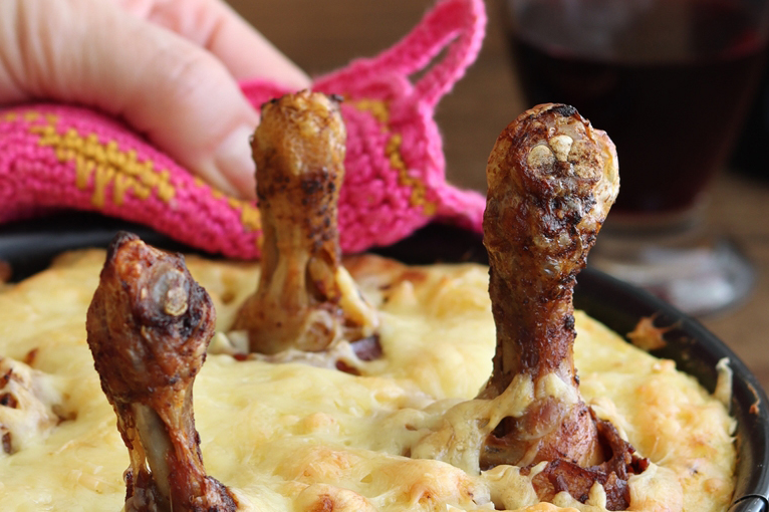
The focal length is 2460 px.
The distance from the camera to the potato gratin at (282, 426) is 50.2 centimeters.
Seen from the camera, the exposed drumstick bone at (538, 297) lies at a depth of 47.3 centimeters.
The pink crochet potholder at (166, 189) sits 58.9 centimeters from the camera.
From where the picture was taken, the surface at (310, 295) is about 53.1 centimeters away.
The camera's distance to the surface at (503, 492) comes out to 48.1 centimeters.
The surface at (158, 485) has a depth from the camera of 46.3 centimeters.
